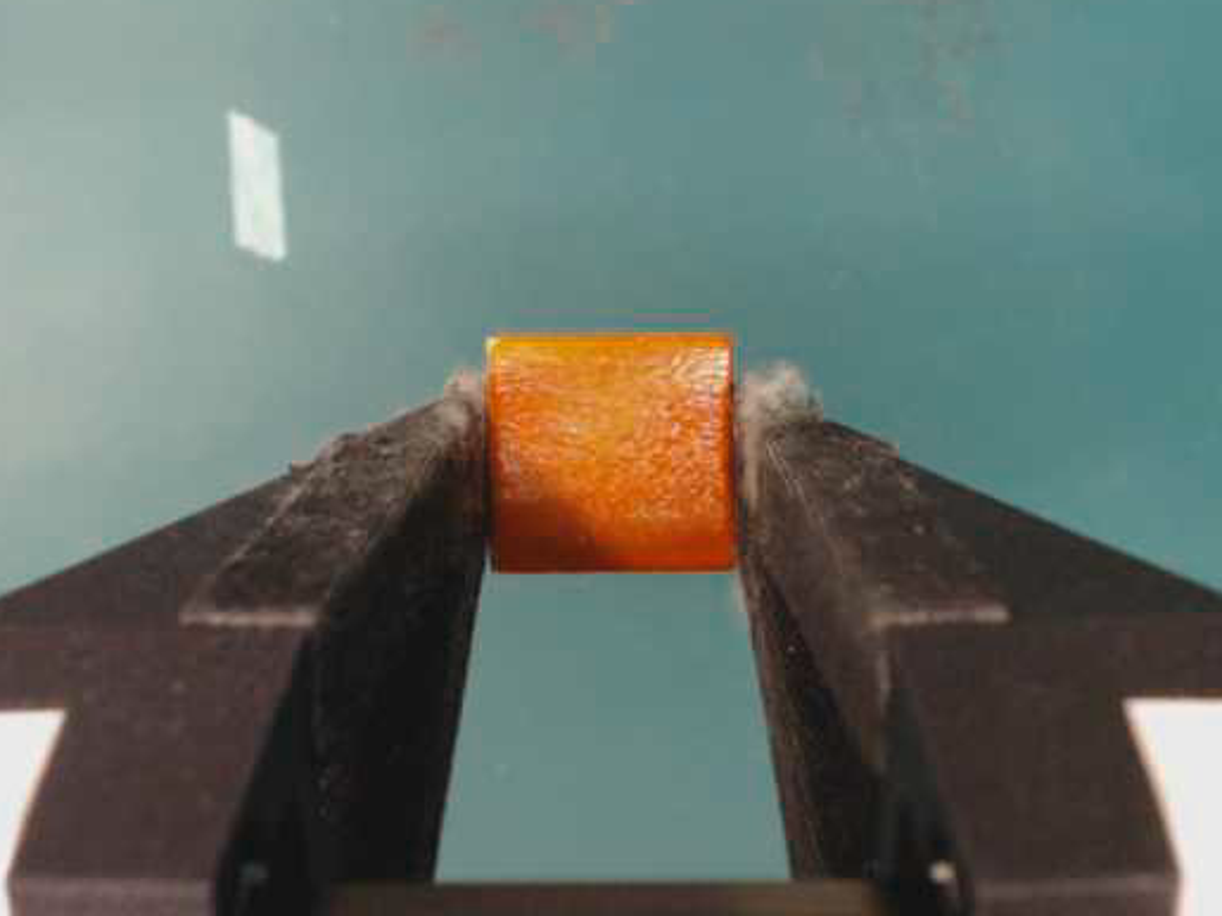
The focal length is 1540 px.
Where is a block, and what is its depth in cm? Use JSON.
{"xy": [613, 454], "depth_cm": 15.8}
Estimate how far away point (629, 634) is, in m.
0.35
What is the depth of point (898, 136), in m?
0.39
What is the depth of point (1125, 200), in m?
0.38
